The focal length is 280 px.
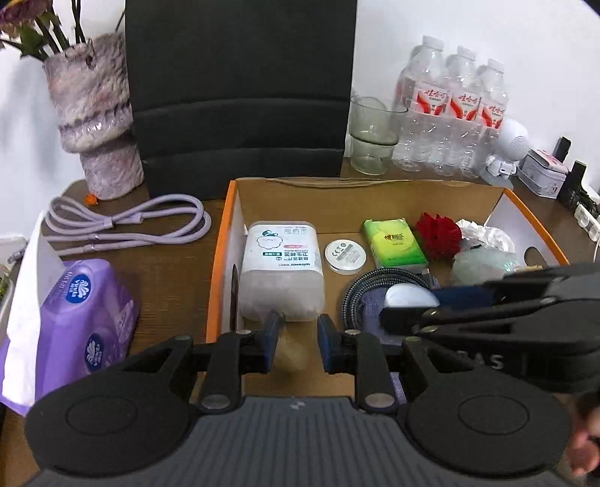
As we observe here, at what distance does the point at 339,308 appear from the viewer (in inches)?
9.26

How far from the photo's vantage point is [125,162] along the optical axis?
331mm

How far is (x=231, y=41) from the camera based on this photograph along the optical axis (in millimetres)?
224

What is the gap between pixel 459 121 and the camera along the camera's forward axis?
0.350 m

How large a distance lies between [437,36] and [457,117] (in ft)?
0.451

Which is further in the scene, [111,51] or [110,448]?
[111,51]

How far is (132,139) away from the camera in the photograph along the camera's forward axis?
32.8 centimetres

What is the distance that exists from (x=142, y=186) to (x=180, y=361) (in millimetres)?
379

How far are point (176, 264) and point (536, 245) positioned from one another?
39.6 cm

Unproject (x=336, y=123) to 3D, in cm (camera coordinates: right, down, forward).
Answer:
(4.4, -14.9, 30.0)

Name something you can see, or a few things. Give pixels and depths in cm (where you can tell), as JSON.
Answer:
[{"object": "orange-rimmed cardboard box", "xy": [221, 262], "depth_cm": 17.9}, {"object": "round white disc", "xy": [345, 257], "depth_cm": 26.8}, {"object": "white swab tub", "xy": [281, 270], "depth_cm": 21.1}, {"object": "purple cable", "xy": [128, 221]}, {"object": "green tissue pack", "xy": [394, 240], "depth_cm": 27.1}, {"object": "coiled black braided cable", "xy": [360, 292]}]

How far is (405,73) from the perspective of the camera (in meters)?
0.336

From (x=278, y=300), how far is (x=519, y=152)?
49.0cm

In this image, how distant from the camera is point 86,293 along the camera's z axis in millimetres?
155

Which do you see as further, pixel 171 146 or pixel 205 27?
pixel 171 146

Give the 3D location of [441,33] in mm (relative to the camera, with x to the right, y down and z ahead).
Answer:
(218, -334, 289)

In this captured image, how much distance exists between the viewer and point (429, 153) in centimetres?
41.2

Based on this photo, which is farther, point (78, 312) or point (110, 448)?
point (78, 312)
